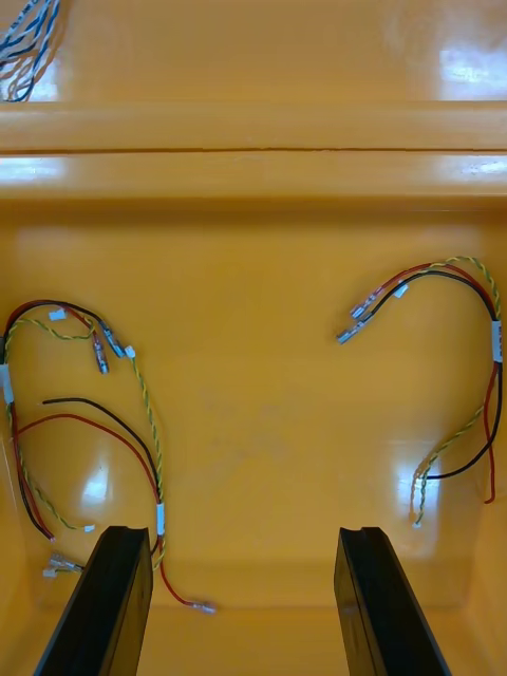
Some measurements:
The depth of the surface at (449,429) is 0.247 m.
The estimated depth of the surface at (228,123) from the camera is 0.141 m.
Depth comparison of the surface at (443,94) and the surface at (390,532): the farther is the surface at (390,532).
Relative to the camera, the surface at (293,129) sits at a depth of 0.142 m.
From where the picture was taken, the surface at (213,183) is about 0.147 m away.
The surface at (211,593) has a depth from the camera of 0.284 m.
